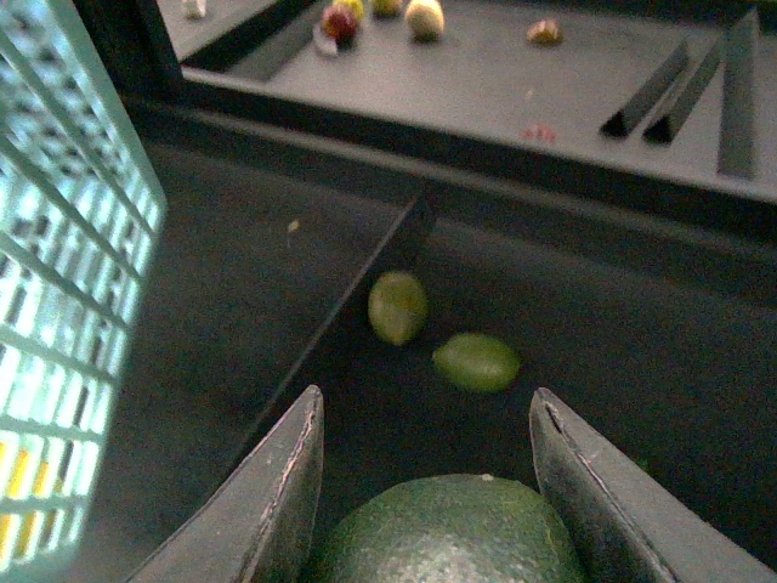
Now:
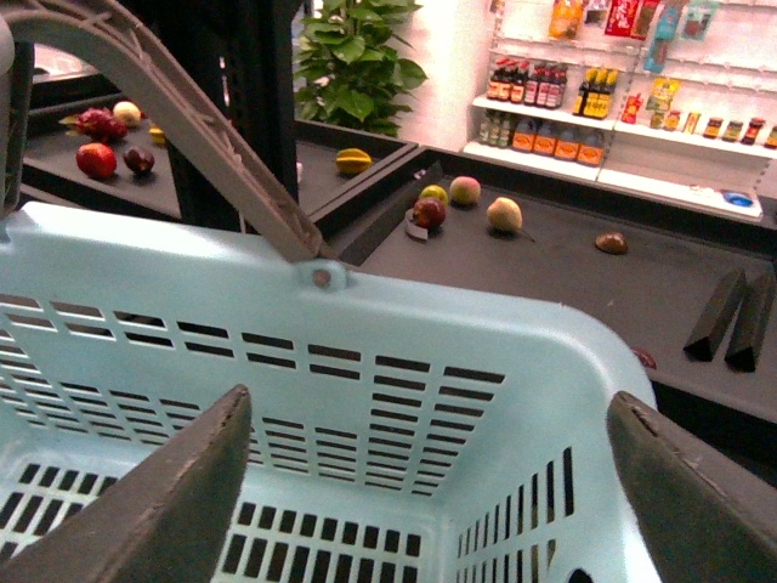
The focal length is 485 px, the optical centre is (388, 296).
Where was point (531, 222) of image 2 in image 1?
[459, 24]
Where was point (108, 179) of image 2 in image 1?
out of view
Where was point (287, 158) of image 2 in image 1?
out of view
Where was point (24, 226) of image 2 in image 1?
out of view
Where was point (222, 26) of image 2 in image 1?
out of view
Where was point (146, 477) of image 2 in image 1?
on the gripper
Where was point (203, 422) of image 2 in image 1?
on the gripper
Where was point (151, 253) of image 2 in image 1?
out of view
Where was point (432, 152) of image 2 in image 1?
out of view
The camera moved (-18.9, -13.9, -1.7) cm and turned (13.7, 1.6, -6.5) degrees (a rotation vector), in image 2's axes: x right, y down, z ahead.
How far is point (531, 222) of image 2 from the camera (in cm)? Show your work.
Same point in image 1: (459, 24)
Lens distortion: small
Corrected for the turn = (459, 24) rotated by (-13.7, -1.6, 6.5) degrees = (460, 169)
Shift in x = 460 - 531 = -71 px
Pixels from centre = 460 - 388 = 72 px
Depth = (focal length × move right - pixels from centre × move ahead) / shift = (485 × (-18.9) - 72 × (-1.7)) / (-71) = (-9166.5 - (-122.4)) / (-71) = -9044.1 / (-71) = 127.4 cm
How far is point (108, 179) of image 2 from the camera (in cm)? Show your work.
Same point in image 1: out of view, so can't triangulate
Depth by eye ≈ 127.2 cm
